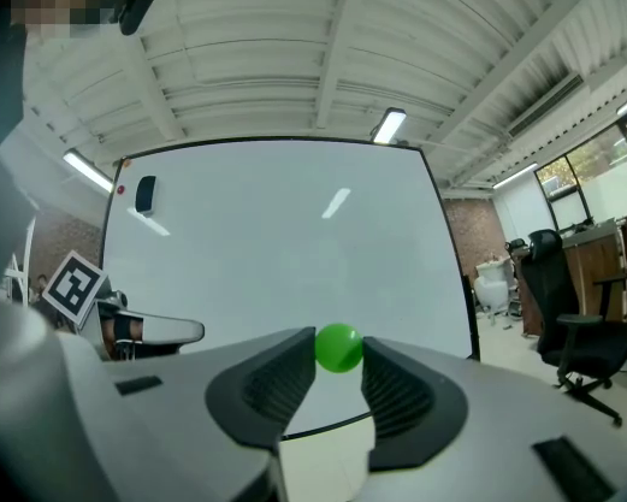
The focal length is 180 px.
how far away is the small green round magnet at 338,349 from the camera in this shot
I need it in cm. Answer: 10.2
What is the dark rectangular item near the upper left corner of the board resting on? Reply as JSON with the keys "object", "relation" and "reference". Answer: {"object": "dark rectangular item", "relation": "on", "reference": "whiteboard"}
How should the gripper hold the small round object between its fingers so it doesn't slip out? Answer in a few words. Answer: Gently but firmly, centred between the fingertips
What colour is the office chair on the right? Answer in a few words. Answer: Black
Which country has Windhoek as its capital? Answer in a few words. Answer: Namibia
